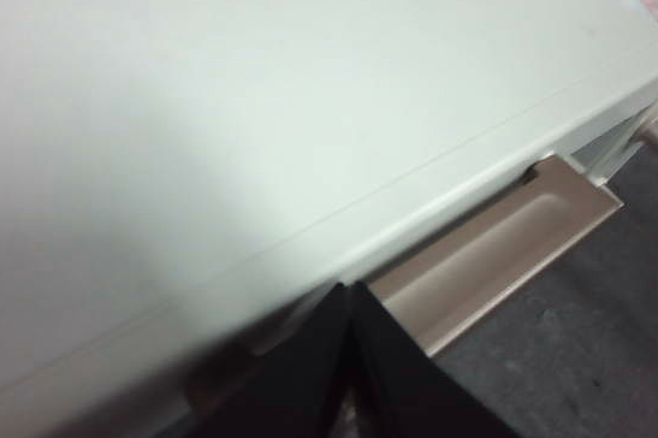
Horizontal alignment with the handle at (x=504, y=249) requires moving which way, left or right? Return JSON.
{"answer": "right"}
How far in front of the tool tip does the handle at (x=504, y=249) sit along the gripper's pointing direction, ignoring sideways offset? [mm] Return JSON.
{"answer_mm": 31}
